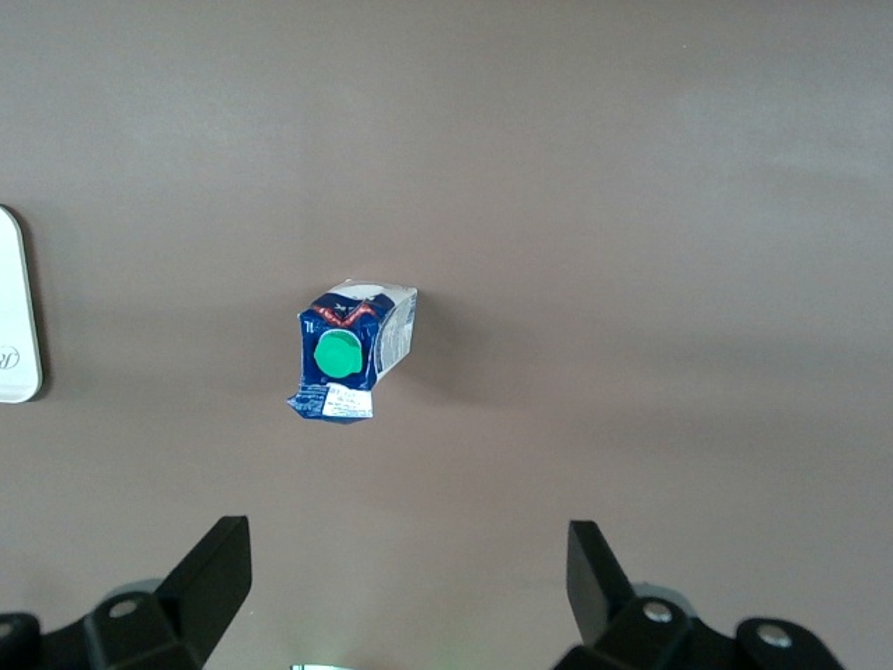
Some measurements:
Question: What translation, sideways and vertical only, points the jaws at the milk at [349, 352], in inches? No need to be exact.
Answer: left: 2 in, up: 1 in

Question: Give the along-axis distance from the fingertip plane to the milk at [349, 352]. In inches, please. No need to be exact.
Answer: around 8 in

